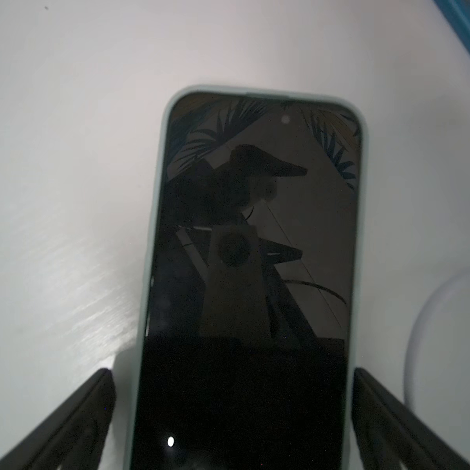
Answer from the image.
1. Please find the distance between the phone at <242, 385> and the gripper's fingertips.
0.2 in
